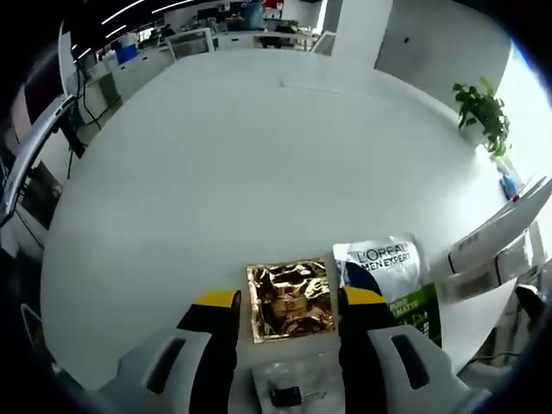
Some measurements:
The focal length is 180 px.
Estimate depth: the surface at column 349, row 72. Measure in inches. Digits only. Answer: 20.0
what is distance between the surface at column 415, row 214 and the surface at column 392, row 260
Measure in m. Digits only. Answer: 0.082
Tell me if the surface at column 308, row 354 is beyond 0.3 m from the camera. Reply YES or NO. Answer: NO
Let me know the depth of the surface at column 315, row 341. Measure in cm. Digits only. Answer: 11.1
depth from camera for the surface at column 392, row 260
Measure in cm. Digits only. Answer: 14.7
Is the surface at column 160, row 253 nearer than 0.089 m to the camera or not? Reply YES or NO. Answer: NO
